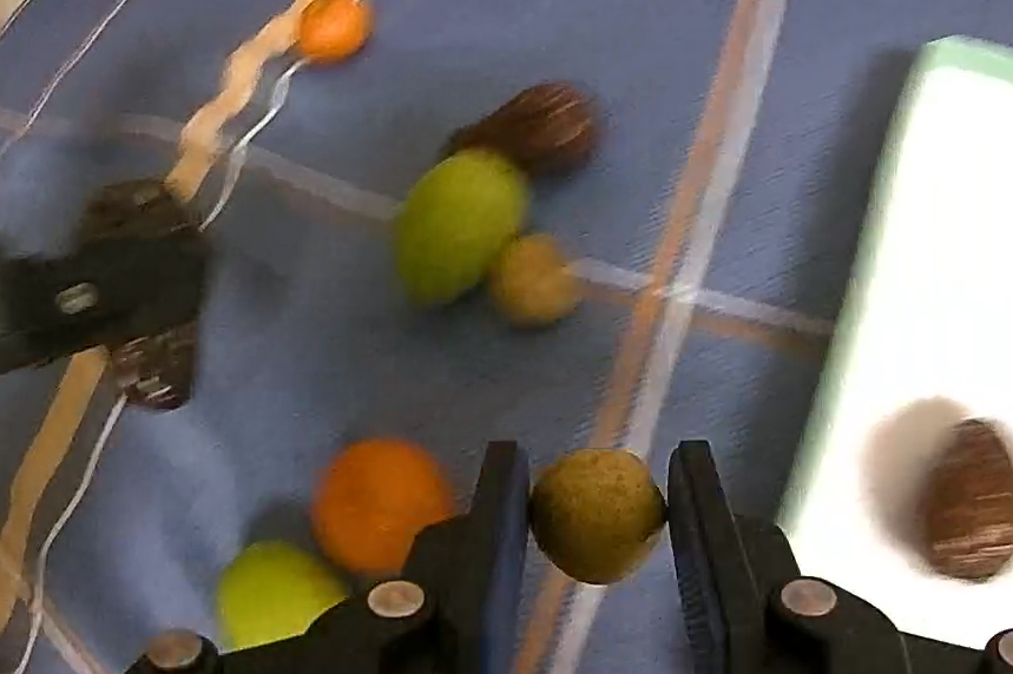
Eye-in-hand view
Q1. Tell me which of the orange at [380, 490] and the dark brown wrinkled fruit at [969, 501] sits nearer to the lens. Tell me briefly.
A1. Looks like the dark brown wrinkled fruit.

Q2. What's the range from the camera to the small yellow-brown round fruit at [596, 507]? Tell me briefly.
A2. Maybe 4.3 in.

Q3. How wide is the small yellow-brown round fruit at [596, 507] where the fingers would close on it? Tell me briefly.
A3. 0.9 in wide.

